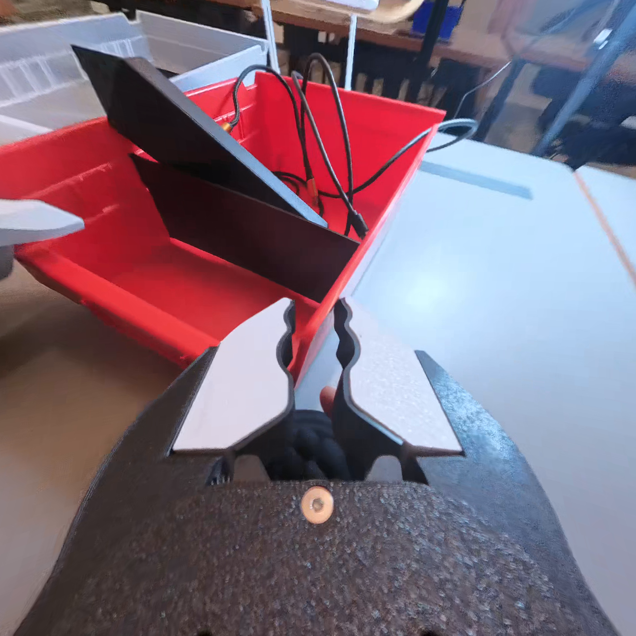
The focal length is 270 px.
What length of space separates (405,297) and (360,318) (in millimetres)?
168

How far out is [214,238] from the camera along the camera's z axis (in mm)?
223

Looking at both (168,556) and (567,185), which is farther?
(567,185)

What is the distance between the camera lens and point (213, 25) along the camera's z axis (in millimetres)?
1386

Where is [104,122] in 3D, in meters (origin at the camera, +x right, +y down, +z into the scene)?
(-0.148, -0.135, 0.184)

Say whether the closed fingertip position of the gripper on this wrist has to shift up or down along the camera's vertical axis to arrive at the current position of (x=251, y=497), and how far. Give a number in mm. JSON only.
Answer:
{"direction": "down", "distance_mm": 42}

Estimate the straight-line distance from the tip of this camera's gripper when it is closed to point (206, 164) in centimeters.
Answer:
13.5

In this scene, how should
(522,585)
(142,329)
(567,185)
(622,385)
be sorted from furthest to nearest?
1. (567,185)
2. (622,385)
3. (142,329)
4. (522,585)

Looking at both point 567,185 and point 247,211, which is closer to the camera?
point 247,211

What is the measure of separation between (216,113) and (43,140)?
0.148 meters

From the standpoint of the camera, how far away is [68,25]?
32.5 cm

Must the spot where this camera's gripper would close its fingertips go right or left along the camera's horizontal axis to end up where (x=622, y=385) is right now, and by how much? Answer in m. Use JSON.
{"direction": "right", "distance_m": 0.265}

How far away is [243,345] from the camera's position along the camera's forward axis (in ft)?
0.311

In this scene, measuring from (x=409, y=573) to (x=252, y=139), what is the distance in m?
0.366

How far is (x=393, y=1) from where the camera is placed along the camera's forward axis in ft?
1.157

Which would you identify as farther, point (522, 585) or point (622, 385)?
point (622, 385)

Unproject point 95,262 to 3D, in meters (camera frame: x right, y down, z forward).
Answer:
(-0.173, -0.043, 0.208)

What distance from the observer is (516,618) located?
38mm

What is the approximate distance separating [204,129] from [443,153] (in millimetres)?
460

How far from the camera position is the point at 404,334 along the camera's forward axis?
0.776 ft

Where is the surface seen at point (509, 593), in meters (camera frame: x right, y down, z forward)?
(0.029, 0.041, 0.040)

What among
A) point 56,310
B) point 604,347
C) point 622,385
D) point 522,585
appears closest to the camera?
point 522,585

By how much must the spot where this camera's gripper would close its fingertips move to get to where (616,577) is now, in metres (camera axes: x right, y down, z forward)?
(0.172, 0.157, 0.009)

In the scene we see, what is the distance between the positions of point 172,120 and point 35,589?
258 millimetres

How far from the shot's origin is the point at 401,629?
0.121 ft

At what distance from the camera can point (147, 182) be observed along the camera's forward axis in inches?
8.41

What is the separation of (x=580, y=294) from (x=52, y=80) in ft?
2.191
